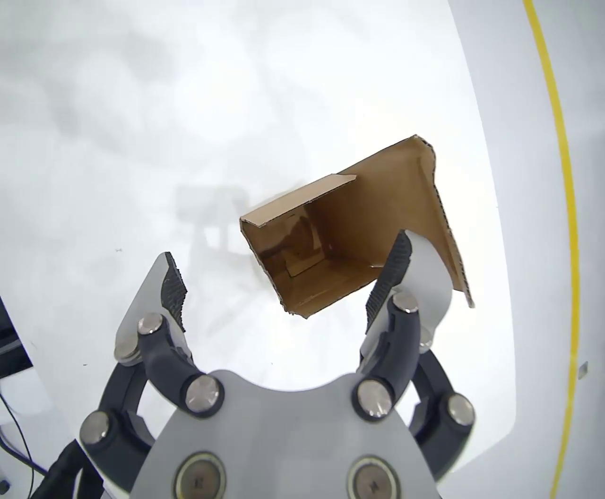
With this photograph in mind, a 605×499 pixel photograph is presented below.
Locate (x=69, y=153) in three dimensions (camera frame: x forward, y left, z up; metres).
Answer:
(0.211, 0.216, 0.089)

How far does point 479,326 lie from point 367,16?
434 millimetres

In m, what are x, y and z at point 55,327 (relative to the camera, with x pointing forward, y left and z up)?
(0.223, 0.242, -0.085)

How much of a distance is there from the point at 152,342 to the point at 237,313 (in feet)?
0.606

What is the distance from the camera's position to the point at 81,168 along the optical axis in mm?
215

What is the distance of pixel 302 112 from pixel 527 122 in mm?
482

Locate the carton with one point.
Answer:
[331, 226]

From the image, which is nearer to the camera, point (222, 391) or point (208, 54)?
point (222, 391)

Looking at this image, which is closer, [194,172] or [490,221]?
[194,172]

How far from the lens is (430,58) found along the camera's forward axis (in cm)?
25.8

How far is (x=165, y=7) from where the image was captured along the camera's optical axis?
8.35 inches

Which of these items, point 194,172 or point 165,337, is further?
point 194,172

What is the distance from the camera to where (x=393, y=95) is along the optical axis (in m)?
0.257

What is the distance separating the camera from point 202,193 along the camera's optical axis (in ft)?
0.777

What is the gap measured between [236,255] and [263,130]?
139 millimetres

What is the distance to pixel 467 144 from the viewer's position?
0.275 meters

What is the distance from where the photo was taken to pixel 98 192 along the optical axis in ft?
0.720

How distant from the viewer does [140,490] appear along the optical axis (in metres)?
0.045
